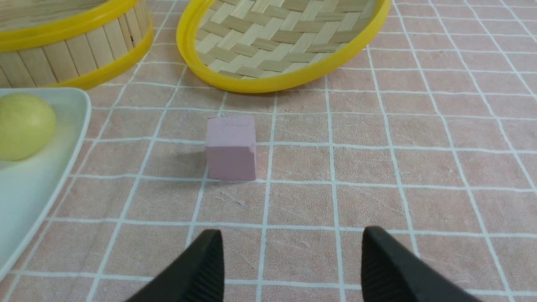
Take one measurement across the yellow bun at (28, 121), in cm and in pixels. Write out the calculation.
Physical span ≈ 4.8 cm
Edges: (28, 94), (28, 156)
Apparent span = 156 − 94 = 62 px
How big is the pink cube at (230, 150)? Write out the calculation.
Physical span ≈ 4.8 cm
Edges: (230, 116), (230, 180)
Apparent span = 180 − 116 = 64 px
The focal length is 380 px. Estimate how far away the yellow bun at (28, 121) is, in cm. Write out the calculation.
Depth = focal length × physical span / apparent span = 380 × 4.8 / 62 = 29.4 cm
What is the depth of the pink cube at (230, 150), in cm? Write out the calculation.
Depth = focal length × physical span / apparent span = 380 × 4.8 / 64 = 28.5 cm
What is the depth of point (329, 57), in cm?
32.6
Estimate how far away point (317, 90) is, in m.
0.364
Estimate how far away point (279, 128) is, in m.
0.325
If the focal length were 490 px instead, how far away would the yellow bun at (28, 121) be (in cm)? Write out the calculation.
Depth = focal length × physical span / apparent span = 490 × 4.8 / 62 = 37.9 cm
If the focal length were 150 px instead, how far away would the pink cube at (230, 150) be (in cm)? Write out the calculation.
Depth = focal length × physical span / apparent span = 150 × 4.8 / 64 = 11.2 cm
